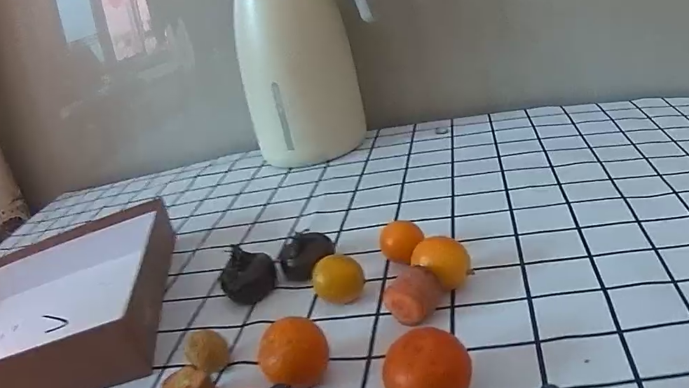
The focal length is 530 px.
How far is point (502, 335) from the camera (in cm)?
28.8
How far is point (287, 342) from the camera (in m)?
0.260
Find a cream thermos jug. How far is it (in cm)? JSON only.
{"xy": [291, 42], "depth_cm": 50.3}
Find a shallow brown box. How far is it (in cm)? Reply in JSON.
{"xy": [54, 320], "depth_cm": 37.4}
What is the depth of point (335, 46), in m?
0.530
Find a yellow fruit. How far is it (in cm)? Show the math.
Pixel: (338, 276)
Endpoints: (312, 275), (364, 283)
Size in pixels = sqrt((364 - 312)^2 + (283 - 275)^2) = 53 px
Physical size ≈ 3.3 cm
Depth = focal length * physical size / size in pixels = 530 * 3.3 / 53 = 33.0 cm
